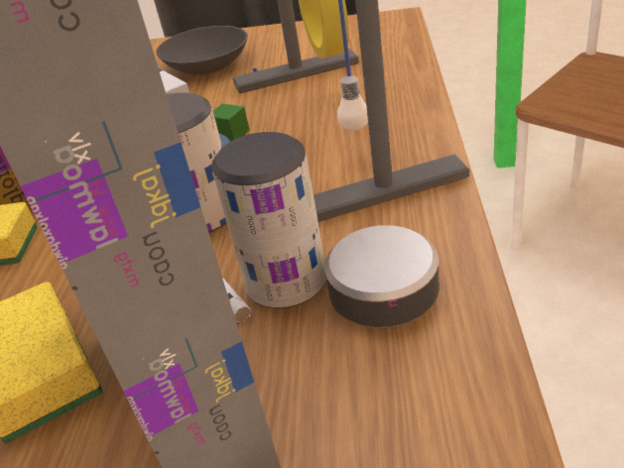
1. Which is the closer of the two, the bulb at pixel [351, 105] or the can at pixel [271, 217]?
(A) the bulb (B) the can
B
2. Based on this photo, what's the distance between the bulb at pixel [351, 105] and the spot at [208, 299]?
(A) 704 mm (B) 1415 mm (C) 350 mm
C
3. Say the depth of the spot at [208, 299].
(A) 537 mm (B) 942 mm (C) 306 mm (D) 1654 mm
C
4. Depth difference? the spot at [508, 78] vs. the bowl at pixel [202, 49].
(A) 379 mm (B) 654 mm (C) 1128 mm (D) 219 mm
C
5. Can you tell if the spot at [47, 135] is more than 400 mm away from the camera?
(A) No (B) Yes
A
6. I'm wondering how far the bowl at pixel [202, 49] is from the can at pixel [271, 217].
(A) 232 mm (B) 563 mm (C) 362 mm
B
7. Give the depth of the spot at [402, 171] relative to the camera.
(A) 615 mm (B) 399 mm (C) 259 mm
A
